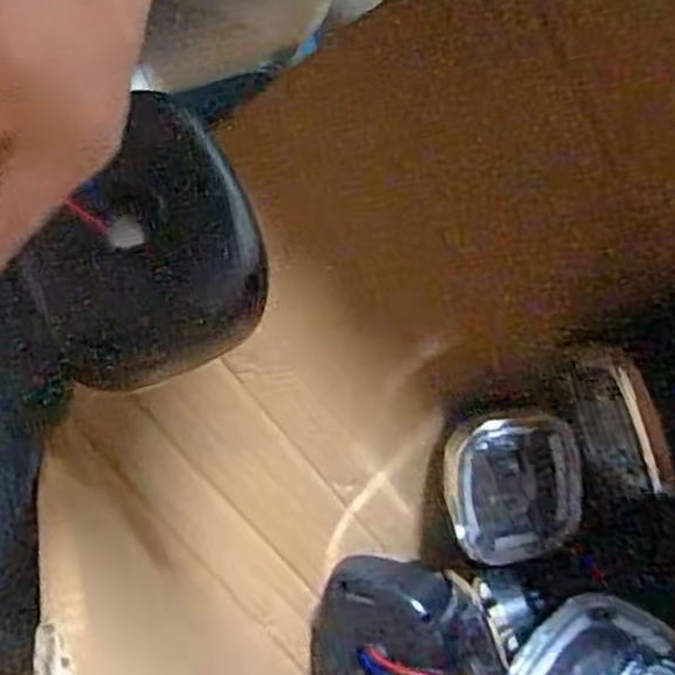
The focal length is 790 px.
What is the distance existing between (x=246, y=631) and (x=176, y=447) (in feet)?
0.518

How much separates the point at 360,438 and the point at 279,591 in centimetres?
13.3

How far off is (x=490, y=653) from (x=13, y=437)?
0.418 meters

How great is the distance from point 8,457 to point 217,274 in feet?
0.357

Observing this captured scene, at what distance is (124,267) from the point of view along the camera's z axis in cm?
30.5

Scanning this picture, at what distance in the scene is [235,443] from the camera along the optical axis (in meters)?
0.585

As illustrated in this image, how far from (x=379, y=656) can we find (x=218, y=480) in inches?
6.95

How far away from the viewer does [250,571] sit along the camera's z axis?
0.616 meters

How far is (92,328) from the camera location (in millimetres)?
308

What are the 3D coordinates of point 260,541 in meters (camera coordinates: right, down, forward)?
(-0.061, 0.152, 0.615)

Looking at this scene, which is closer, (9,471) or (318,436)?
(9,471)

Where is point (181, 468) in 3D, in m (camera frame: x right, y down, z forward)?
(-0.114, 0.093, 0.572)

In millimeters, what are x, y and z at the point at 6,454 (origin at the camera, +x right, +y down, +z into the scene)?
(-130, 46, 303)

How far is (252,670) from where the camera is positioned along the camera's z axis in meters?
0.620

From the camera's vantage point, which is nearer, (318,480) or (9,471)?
(9,471)

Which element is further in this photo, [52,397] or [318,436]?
[318,436]

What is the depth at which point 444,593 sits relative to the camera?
0.623 metres

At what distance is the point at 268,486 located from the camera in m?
0.606

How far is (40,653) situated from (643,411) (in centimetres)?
45.5

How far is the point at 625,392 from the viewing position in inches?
22.86

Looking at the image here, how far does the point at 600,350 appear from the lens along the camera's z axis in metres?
0.595
